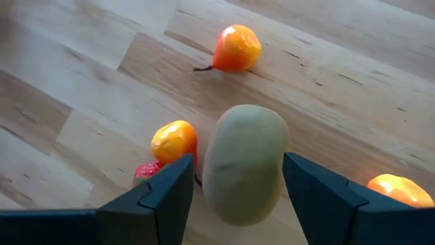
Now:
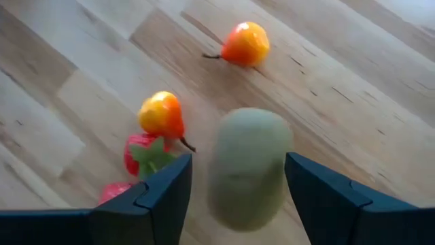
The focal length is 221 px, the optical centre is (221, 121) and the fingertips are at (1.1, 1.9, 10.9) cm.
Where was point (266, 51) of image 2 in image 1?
[258, 51]
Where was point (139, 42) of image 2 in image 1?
[128, 70]
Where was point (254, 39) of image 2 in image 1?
[243, 41]
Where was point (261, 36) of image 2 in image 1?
[249, 37]
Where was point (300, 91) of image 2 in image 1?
[302, 85]
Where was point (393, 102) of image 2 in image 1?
[407, 75]
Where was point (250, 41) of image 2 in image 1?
[239, 44]
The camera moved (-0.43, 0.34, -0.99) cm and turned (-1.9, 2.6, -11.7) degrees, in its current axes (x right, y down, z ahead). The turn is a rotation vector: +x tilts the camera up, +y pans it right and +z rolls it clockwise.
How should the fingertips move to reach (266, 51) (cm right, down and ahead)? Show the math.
In image 1: (258, 51)
Lens distortion: small
Corrected for the turn = (258, 51) rotated by (1.9, -2.6, 11.7) degrees = (262, 52)
Parallax in x = 262 - 266 = -4 px, too small to triangulate
Estimated depth ≈ 15.7 cm
Right of the camera = (x - centre x) * depth / focal length = (266 - 221) * 15.7 / 221 = 3.2 cm
Down from the camera = (y - centre y) * depth / focal length = (51 - 121) * 15.7 / 221 = -5.0 cm
From the fingertips = (right, down, depth) - fingertips = (3.2, -5.0, 15.7) - (1.1, 1.9, 10.9) = (2.1, -6.9, 4.8) cm
If I closed now, would that point be between the fingertips? no
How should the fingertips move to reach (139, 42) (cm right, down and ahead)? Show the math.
In image 1: (128, 70)
Lens distortion: small
Corrected for the turn = (128, 70) rotated by (1.9, -2.6, 11.7) degrees = (129, 42)
Parallax in x = 129 - 139 = -10 px
Pixels from centre = 129 - 221 = -92 px
Depth = (focal length * move right - pixels from centre * move ahead) / parallax = (221 * (-0.43) - (-92) * (-0.99)) / (-10) = (-95.03 - 91.08) / (-10) = -186.11 / (-10) = 18.6 cm
Right of the camera = (x - centre x) * depth / focal length = (139 - 221) * 18.6 / 221 = -6.9 cm
Down from the camera = (y - centre y) * depth / focal length = (42 - 121) * 18.6 / 221 = -6.6 cm
From the fingertips = (right, down, depth) - fingertips = (-6.9, -6.6, 18.6) - (1.1, 1.9, 10.9) = (-8.0, -8.5, 7.7) cm
If I closed now, would that point be between the fingertips? no
